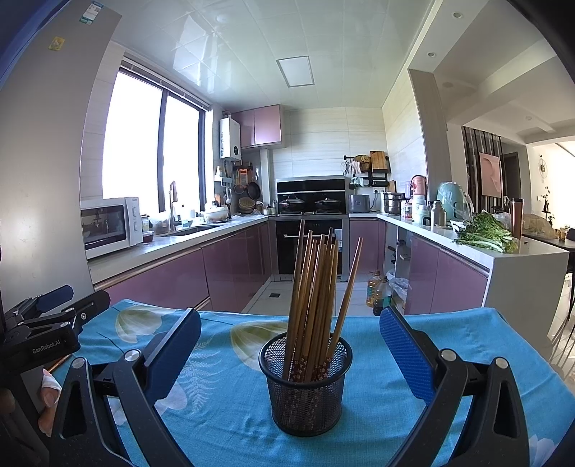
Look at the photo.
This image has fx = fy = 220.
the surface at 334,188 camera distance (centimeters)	266
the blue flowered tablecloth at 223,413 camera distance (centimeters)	20
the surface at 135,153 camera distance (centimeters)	130
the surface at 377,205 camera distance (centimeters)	266
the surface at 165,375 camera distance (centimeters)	7
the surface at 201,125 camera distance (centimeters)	216
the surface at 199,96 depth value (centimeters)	186
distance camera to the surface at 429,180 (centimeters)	147
